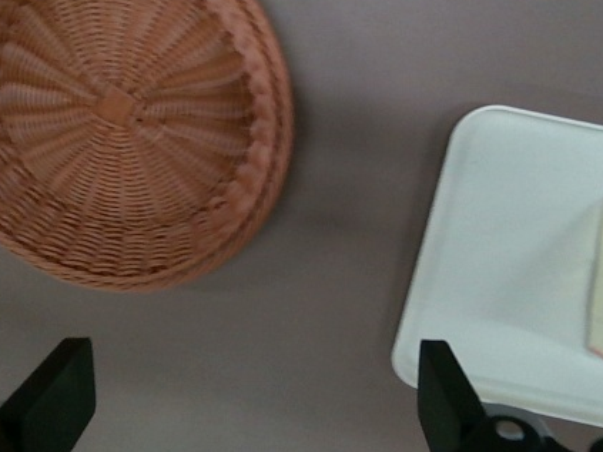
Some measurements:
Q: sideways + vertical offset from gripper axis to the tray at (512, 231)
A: Move the gripper 19.0 centimetres right and 5.0 centimetres down.
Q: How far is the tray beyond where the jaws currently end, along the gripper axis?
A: 29.3 centimetres ahead.
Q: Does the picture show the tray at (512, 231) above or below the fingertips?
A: The tray at (512, 231) appears above the fingertips in the picture.
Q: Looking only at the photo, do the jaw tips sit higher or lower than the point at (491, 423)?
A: The jaw tips are higher in the photo.
